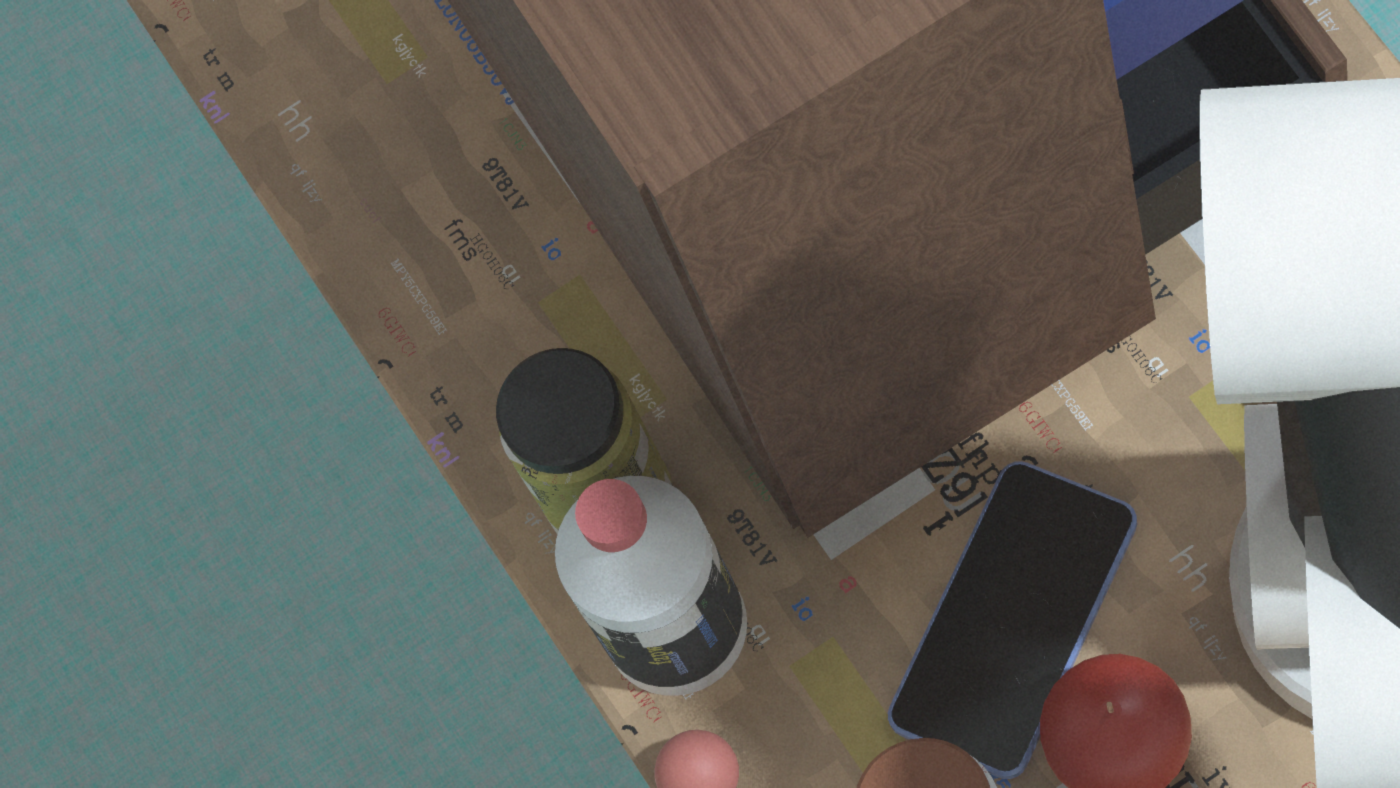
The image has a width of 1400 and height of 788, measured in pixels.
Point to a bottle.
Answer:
[651,584]

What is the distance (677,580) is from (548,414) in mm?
100

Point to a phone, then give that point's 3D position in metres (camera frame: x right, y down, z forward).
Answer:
[1013, 616], at (0.148, 0.105, 1.905)

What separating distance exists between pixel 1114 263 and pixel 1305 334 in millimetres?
510

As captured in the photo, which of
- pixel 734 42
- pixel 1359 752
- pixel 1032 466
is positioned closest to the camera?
pixel 1359 752

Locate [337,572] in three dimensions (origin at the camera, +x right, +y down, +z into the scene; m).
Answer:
(-0.264, 0.130, 2.934)

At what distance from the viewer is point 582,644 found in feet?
6.380

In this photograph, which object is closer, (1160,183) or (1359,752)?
(1359,752)

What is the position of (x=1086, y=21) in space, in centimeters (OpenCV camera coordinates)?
(15.7, -15.1, 163.2)

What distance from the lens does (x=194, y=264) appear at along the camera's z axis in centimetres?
304.0

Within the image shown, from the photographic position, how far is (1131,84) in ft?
6.491

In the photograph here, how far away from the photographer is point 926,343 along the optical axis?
182.3 cm

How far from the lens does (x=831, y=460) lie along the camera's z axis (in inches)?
73.93

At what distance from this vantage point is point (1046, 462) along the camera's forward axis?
1938 millimetres

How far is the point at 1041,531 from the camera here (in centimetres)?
191.7

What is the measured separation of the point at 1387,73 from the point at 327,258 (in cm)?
53.7

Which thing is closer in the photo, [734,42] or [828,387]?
[734,42]

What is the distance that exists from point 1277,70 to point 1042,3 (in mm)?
358

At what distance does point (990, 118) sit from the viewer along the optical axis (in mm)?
1660
